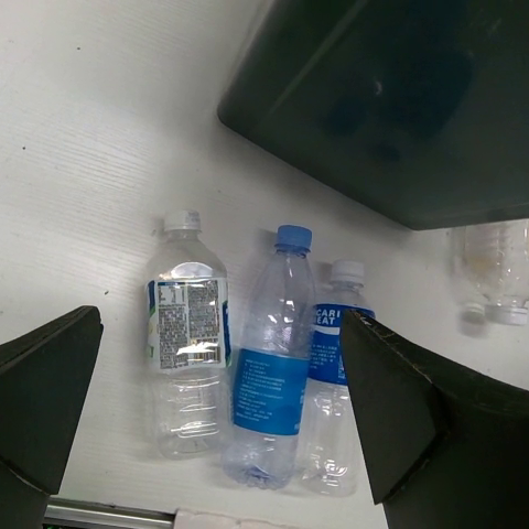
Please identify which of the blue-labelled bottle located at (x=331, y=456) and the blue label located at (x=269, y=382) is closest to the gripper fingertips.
The blue label.

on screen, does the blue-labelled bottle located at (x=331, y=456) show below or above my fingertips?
Below.

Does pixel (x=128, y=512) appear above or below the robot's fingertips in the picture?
Below.

